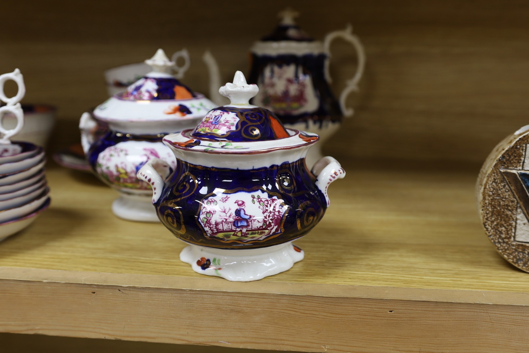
Q1. Find the distance between the scalloped pedestal foot @ x=242, y=261 and the sugar bowl lid @ x=239, y=127. Reply in plain English.
A1. Approximately 4.6 in.

Q2. What's the distance from my viewpoint to the scalloped pedestal foot @ x=242, y=261? Reply in plain English.
A2. Somewhere near 24.0 in.

Q3. What is the maximum extent of the sugar bowl lid @ x=239, y=127? Reply in plain English.
A3. Somewhere around 5.1 in.

